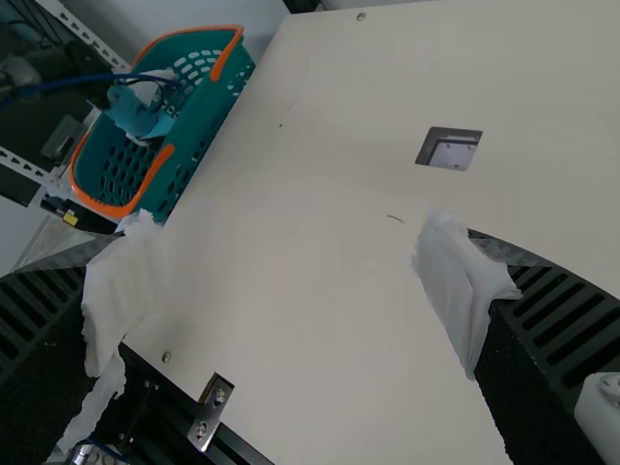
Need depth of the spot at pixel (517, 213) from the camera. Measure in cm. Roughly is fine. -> 40 cm.
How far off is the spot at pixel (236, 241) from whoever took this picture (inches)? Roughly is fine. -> Close to 23 in.
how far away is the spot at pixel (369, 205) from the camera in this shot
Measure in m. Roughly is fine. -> I'd estimate 0.49 m.
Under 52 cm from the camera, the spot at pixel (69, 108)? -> No.
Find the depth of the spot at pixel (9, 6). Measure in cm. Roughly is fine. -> Somewhere near 107 cm.
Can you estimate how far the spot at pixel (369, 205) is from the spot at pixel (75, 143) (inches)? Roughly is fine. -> ~39 in
